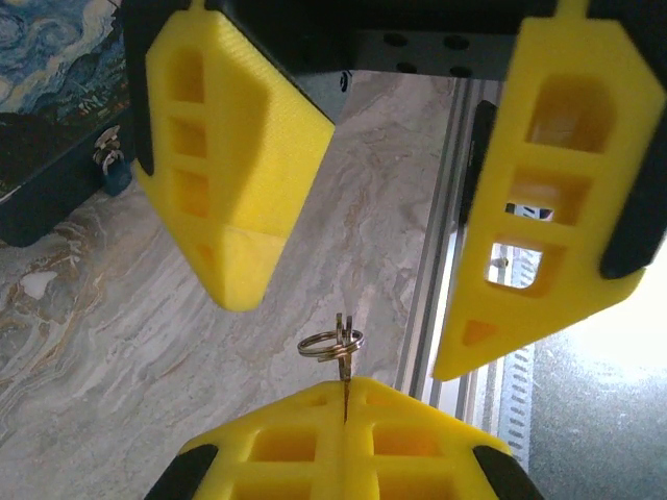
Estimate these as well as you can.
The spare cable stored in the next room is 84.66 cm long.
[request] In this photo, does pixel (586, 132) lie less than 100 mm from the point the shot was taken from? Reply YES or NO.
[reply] YES
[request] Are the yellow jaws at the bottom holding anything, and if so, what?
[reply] Yes, the bottom yellow jaws are gripping a thin metal piece with a ring on it.
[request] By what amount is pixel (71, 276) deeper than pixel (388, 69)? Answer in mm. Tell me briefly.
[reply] Roughly 177 mm.
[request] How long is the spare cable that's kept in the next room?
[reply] 84.66 cm
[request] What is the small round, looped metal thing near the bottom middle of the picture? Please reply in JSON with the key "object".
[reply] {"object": "metal ring"}
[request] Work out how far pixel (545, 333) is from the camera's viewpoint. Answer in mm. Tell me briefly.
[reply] Somewhere near 67 mm.
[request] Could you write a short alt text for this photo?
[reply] Yellow gripper fingers seen up close above a grey marbled surface, with a small metal ring between them.
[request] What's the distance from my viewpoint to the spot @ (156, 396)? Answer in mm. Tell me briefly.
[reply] About 292 mm from the camera.
